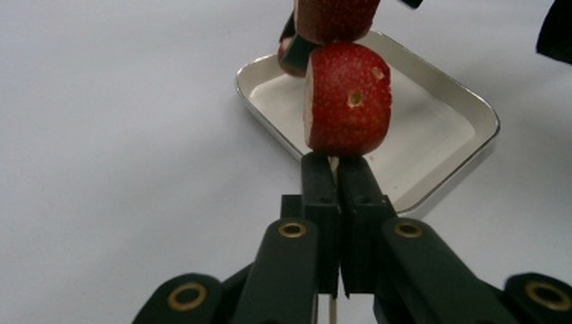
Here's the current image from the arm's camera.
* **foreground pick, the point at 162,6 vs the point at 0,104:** The point at 0,104
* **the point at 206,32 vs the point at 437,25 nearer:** The point at 206,32
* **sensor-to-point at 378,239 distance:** 0.07 metres
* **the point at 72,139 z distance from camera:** 0.20 metres
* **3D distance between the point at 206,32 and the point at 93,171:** 0.16 metres
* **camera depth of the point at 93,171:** 0.19 metres
